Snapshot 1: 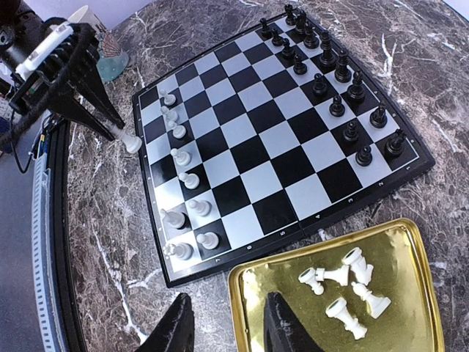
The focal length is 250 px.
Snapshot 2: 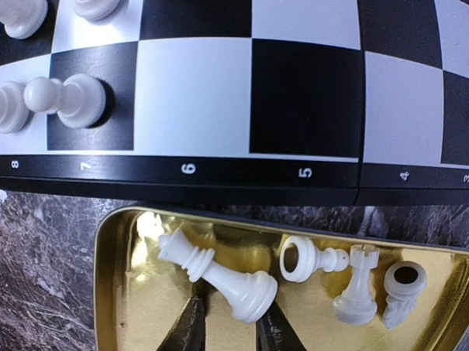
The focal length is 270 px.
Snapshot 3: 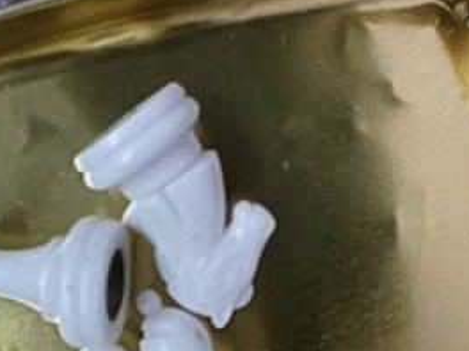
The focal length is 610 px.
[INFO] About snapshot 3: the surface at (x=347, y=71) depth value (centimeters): 9.0
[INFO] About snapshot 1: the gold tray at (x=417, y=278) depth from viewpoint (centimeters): 16.1
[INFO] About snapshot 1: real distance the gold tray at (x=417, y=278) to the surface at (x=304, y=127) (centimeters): 17.6
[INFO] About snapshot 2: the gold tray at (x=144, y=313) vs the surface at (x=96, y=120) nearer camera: surface at (x=96, y=120)
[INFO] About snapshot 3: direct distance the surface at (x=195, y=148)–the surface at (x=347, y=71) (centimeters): 2.7
